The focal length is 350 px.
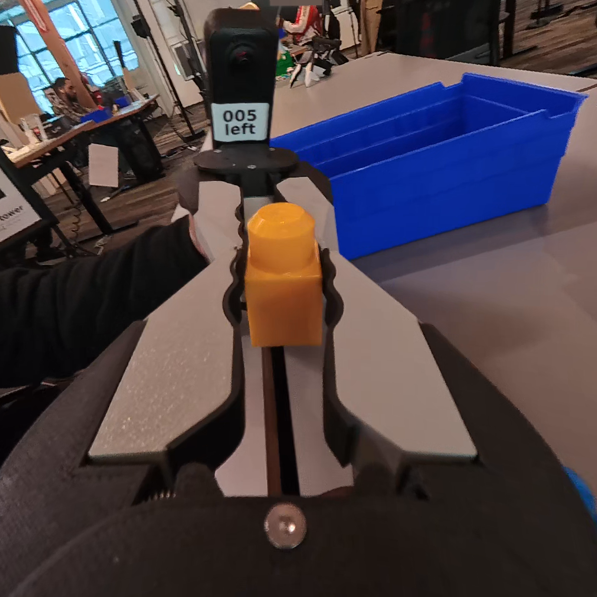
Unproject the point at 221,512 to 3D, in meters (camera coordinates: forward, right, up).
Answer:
(0.052, -0.011, -0.031)

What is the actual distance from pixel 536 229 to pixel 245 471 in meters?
0.34

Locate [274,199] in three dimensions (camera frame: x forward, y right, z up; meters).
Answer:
(0.218, -0.015, 0.063)

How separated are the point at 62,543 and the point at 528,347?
280 mm

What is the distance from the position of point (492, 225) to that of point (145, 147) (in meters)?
4.38

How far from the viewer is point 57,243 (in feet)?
8.68

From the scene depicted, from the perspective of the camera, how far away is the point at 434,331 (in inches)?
3.66

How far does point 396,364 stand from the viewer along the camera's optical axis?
83mm

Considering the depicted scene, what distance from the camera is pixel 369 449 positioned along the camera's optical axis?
69 mm

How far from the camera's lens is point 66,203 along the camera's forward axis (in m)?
3.96

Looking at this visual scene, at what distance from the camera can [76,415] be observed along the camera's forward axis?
68 millimetres

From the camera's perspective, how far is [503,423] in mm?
71

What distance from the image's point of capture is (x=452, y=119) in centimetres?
48.5

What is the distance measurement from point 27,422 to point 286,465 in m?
0.82

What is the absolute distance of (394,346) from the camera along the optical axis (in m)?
0.09

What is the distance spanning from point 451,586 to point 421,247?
14.00 inches

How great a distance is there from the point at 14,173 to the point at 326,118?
28.13 inches

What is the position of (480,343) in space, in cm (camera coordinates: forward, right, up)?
(26.5, 13.4, -3.3)
